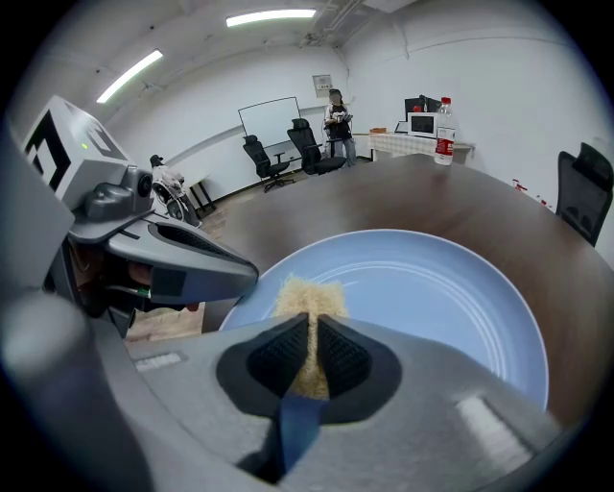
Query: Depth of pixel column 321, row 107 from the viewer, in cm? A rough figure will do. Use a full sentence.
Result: From the lens, pixel column 321, row 107 is about 297 cm away.
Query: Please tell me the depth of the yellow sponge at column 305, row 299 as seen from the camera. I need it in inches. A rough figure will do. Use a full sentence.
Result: Along the camera's viewing axis, the yellow sponge at column 305, row 299 is 5 in out.
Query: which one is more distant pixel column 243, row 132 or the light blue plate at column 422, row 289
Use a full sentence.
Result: As for pixel column 243, row 132 and the light blue plate at column 422, row 289, the farther away is pixel column 243, row 132.
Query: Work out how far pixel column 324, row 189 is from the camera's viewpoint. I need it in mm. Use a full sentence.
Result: In camera coordinates, pixel column 324, row 189 has a depth of 351 mm.
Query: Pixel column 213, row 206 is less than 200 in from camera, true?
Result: yes
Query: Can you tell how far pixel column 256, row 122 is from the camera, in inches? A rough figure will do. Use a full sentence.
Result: The depth of pixel column 256, row 122 is 104 in.
